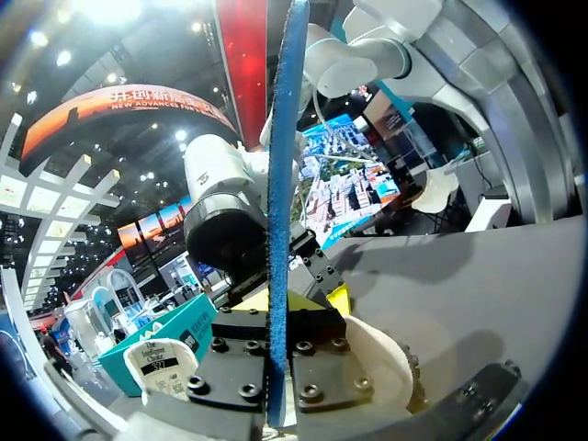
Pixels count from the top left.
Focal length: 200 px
Where along the depth axis is the surface at [223, 222], counting from the camera? Roughly is fine. Answer: Estimated at 153 mm.
If I'm looking through this camera, how far away is the surface at [143, 230]? Roughly is fine. Answer: It's roughly 5701 mm from the lens.
The surface at [187, 294] is how far from the camera? Roughly is fine. Answer: I'd estimate 5428 mm.
